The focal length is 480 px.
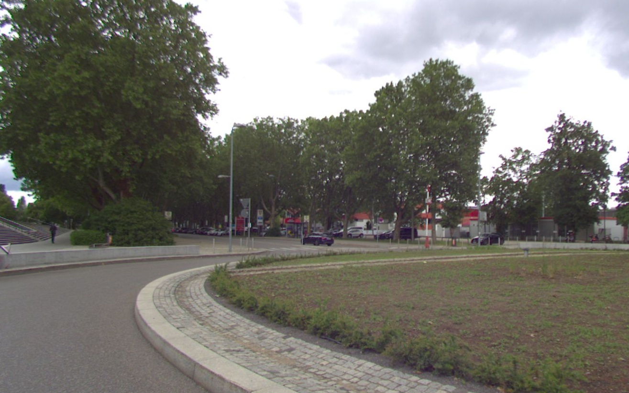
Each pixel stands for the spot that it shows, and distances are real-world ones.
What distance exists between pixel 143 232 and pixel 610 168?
53.3 meters

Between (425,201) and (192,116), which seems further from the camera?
(425,201)

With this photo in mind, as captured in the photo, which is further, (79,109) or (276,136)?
(276,136)

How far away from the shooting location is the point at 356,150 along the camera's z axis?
66.8 metres

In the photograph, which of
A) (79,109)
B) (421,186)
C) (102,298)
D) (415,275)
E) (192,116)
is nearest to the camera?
(102,298)

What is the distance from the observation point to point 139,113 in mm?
38519

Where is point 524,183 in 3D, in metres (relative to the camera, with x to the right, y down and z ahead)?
(30.80, -1.80, 67.79)

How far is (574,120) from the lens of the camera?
2382 inches

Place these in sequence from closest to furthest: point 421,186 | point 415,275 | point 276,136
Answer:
point 415,275
point 421,186
point 276,136

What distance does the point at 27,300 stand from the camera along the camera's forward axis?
10.9m

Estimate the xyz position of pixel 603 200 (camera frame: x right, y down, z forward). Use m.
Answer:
(35.01, 0.41, 55.14)

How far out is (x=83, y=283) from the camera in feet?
49.2

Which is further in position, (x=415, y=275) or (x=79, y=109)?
(x=79, y=109)

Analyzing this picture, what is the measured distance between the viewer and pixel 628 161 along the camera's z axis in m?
52.6

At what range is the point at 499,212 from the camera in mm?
70723

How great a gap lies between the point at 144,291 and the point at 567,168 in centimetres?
5943

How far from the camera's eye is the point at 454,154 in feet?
166

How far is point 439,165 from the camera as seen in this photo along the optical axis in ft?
167

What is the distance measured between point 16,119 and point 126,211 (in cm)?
991

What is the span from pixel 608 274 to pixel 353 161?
50184mm

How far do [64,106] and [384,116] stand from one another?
3436cm

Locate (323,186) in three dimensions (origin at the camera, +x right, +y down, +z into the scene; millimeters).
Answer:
(1554, -1449, 75086)

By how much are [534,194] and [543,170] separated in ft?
20.7
